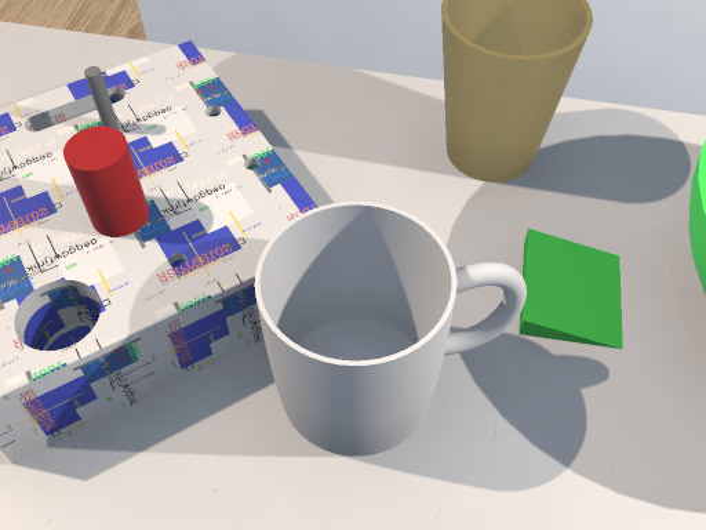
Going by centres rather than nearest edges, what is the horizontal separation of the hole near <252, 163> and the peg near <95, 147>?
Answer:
7 centimetres
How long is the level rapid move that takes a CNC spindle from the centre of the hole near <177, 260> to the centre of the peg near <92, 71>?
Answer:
10 centimetres
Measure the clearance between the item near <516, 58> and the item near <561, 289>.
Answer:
4 centimetres
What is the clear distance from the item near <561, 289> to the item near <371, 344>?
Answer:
2 centimetres
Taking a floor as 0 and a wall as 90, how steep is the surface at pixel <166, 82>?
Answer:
0 degrees
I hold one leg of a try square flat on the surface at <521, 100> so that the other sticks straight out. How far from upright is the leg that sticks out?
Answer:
83 degrees
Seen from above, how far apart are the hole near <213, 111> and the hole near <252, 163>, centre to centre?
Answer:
5 centimetres
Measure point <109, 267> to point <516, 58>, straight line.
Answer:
21 centimetres
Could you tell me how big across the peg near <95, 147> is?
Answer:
3 centimetres
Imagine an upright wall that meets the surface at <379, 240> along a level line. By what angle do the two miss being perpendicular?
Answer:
89 degrees
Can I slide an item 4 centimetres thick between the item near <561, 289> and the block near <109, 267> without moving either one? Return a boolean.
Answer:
True
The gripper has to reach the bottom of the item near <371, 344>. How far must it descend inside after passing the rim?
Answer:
8 centimetres
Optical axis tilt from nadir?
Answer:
37 degrees
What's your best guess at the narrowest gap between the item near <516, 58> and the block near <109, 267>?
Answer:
10 centimetres
